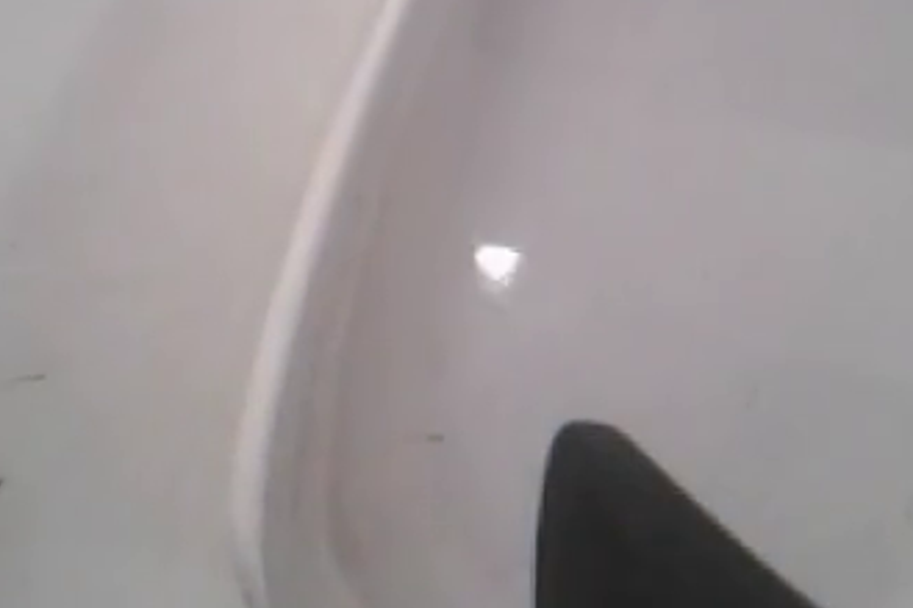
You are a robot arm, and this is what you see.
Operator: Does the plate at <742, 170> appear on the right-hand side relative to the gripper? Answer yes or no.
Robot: yes
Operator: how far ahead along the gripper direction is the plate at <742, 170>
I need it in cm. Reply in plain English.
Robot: Around 13.1 cm forward.
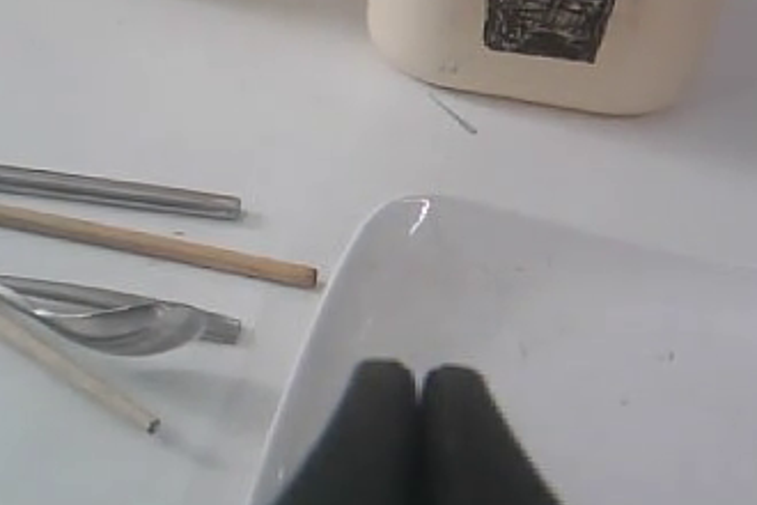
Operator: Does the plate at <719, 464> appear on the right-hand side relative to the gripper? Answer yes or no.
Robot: yes
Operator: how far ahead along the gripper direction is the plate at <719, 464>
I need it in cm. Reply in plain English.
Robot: Around 19.2 cm forward.
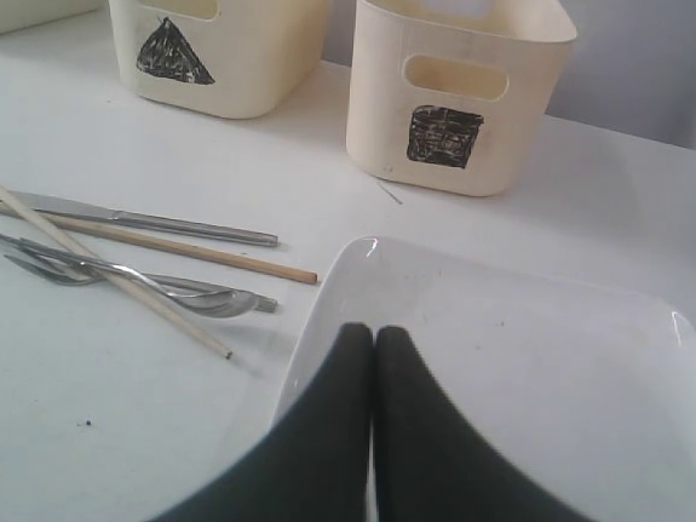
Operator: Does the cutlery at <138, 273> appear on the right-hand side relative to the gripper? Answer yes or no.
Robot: no
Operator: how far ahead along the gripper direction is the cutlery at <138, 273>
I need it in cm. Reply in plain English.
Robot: Around 24.0 cm forward.
